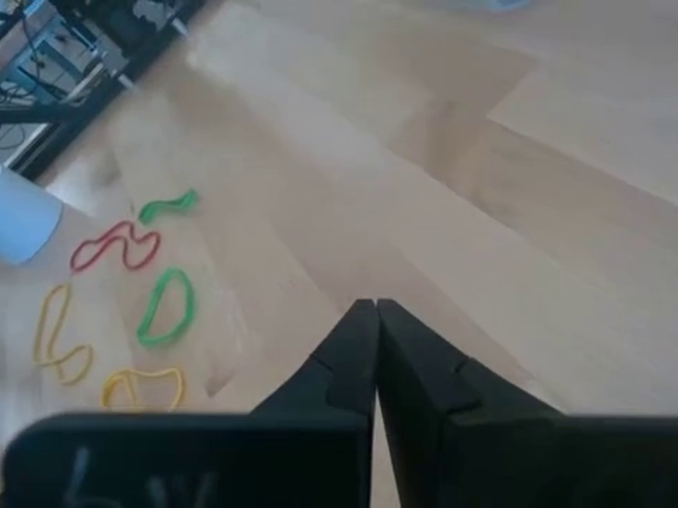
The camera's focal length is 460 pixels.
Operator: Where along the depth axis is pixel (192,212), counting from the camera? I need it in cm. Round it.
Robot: about 39 cm
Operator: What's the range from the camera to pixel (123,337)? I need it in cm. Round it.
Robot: about 35 cm
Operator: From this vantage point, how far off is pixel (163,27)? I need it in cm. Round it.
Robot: about 64 cm
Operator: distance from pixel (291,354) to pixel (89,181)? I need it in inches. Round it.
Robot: about 17 in
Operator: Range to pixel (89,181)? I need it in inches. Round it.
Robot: about 21 in
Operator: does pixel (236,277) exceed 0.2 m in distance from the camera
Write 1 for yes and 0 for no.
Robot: 1
